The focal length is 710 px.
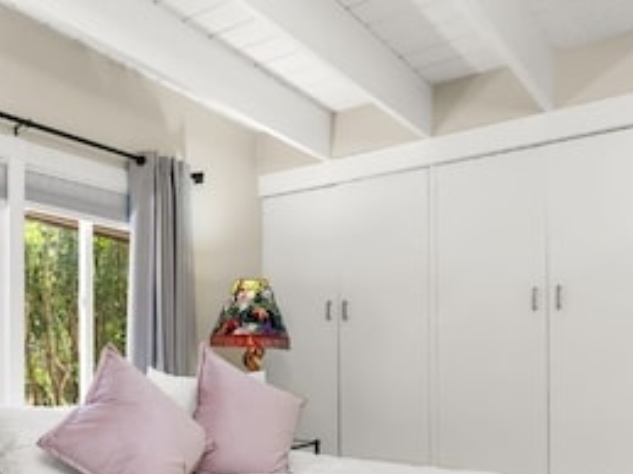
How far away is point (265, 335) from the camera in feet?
11.1

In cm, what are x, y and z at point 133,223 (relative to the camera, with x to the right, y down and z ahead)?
(-86, -6, 326)

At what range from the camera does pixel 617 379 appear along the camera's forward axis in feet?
10.6

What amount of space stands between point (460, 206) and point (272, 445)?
172 centimetres

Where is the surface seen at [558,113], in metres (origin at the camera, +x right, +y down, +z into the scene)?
(1.04, -0.52, 3.53)

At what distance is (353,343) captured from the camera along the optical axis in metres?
3.87

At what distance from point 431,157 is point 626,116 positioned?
842 mm

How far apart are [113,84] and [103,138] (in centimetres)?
27

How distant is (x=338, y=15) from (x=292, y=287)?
1.56 meters

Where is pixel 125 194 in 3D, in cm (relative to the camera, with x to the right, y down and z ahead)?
(-90, -19, 328)

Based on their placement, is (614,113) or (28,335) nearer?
(28,335)

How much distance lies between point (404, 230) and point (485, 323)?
0.63 metres

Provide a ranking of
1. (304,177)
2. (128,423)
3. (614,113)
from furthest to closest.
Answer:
(304,177) > (614,113) > (128,423)

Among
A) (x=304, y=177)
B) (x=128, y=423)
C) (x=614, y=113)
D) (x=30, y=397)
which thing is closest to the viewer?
(x=128, y=423)

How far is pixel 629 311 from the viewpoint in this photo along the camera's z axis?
10.7ft

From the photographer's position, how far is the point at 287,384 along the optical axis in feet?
13.3

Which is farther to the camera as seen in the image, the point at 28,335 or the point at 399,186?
the point at 399,186

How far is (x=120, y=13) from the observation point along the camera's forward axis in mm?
2751

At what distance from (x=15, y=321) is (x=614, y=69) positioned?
2.82 meters

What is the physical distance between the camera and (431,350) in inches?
144

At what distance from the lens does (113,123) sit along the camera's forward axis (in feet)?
10.7

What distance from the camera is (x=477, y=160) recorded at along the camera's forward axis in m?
3.69

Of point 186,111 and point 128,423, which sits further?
point 186,111
